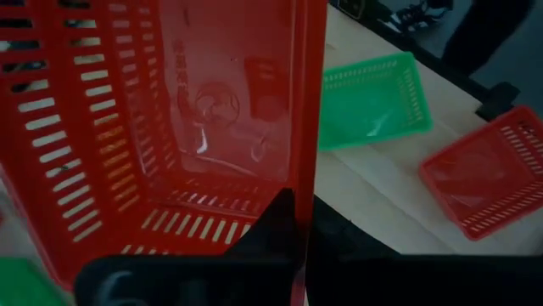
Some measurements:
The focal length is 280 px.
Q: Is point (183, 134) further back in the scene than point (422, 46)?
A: no
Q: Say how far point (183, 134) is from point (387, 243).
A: 35.1 cm
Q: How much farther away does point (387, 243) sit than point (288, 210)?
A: 31.7 cm
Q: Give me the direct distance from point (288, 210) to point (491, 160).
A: 43.2 cm
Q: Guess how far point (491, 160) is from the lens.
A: 38.8 cm
